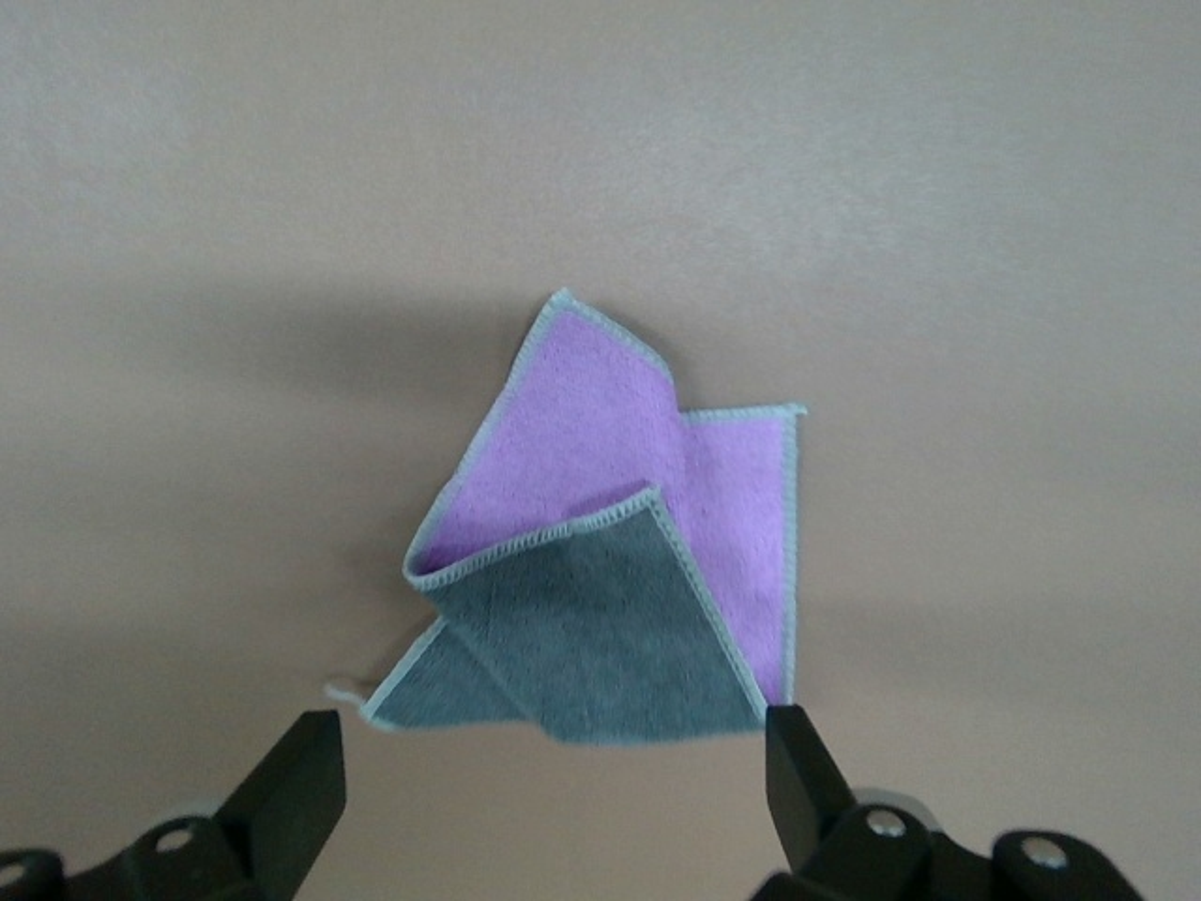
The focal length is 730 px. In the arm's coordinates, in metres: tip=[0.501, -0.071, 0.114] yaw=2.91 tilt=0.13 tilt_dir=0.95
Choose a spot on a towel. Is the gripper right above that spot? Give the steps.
Towel: at (603, 558)
Where the gripper would land: (586, 551)
Offset right in the picture ≈ 0.006 m
Offset up in the picture ≈ -0.002 m
Picture right, in the arm's axes = (cos(yaw), sin(yaw)) = (cos(2.91), sin(2.91)) = (-0.973, 0.230)
Picture up, in the arm's axes = (-sin(yaw), cos(yaw)) = (-0.230, -0.973)
Move = offset right · picture right + offset up · picture up = 0.006 · (-0.973, 0.230) + (-0.002) · (-0.230, -0.973) = (-0.005, 0.003) m
Goal = tip + move = (0.501, -0.071) + (-0.005, 0.003) = (0.496, -0.068) m
Distance to move = √((-0.005)² + 0.003²) = 0.006 m
Lined up (within 0.02 m)? 0.006 < 0.02, so yes
